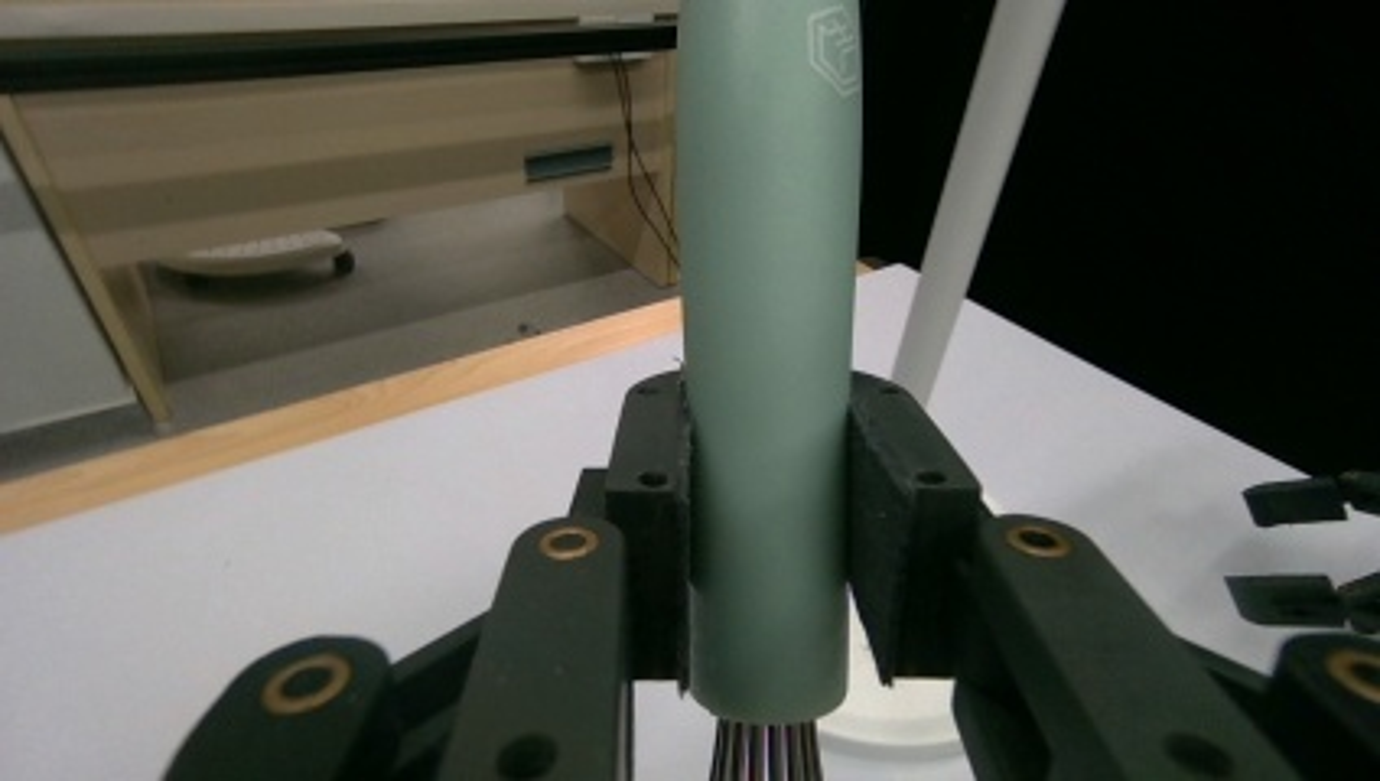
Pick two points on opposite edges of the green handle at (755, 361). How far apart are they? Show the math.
Actual size ≈ 2.1 cm
Endpoints: (685, 361), (851, 361)
Apparent size = 851 - 685 = 166 px
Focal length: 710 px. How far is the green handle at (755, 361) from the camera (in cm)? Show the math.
Depth = focal length * actual size / apparent size = 710 * 2.1 / 166 = 9.0 cm
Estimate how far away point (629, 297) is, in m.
1.809
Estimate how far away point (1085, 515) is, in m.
0.432
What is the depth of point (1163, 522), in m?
0.430
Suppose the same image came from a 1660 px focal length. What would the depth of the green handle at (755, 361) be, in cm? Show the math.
Depth = focal length * actual size / apparent size = 1660 * 2.1 / 166 = 21.0 cm
